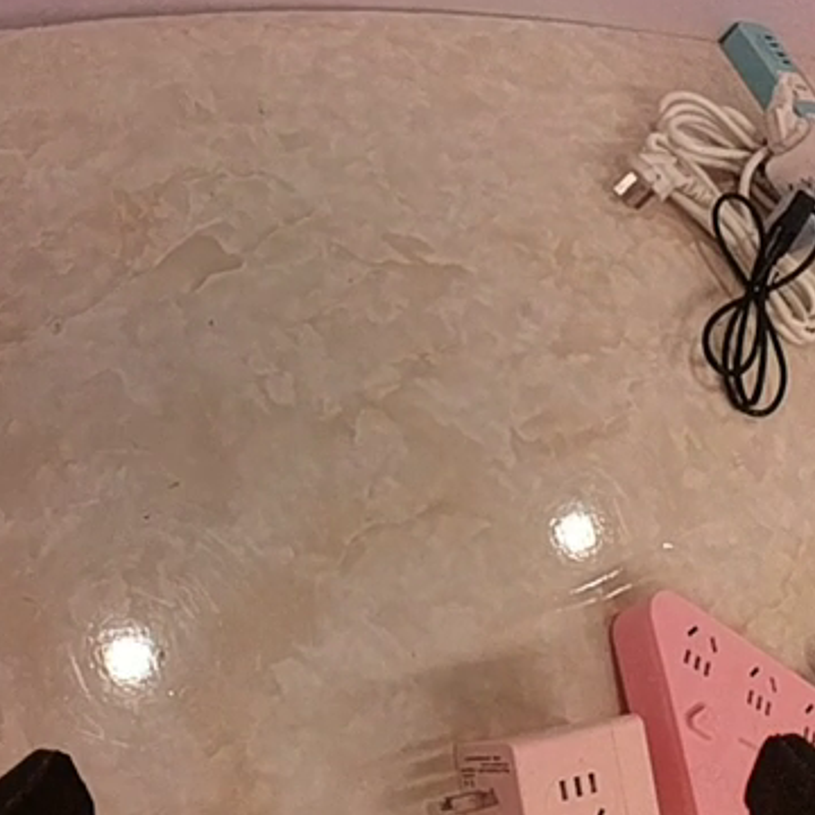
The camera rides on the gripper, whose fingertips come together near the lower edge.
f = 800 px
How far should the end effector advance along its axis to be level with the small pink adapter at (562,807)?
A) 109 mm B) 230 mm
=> A)
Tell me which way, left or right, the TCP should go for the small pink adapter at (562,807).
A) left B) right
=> B)
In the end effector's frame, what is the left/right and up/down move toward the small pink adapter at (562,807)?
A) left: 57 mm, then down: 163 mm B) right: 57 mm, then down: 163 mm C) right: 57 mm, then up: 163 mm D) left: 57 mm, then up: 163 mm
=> B)
